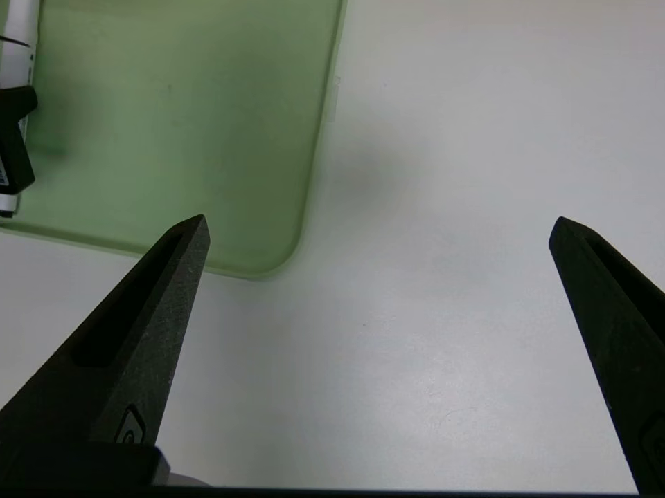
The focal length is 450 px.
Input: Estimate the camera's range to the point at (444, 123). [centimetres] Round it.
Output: I'd say 29 centimetres.
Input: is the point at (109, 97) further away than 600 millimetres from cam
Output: no
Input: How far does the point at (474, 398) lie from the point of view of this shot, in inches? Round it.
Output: It's roughly 12 inches from the lens.
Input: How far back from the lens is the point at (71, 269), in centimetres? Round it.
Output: I'd say 31 centimetres.
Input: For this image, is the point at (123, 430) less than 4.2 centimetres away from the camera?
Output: no
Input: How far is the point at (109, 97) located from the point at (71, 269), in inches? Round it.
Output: Somewhere around 5 inches.
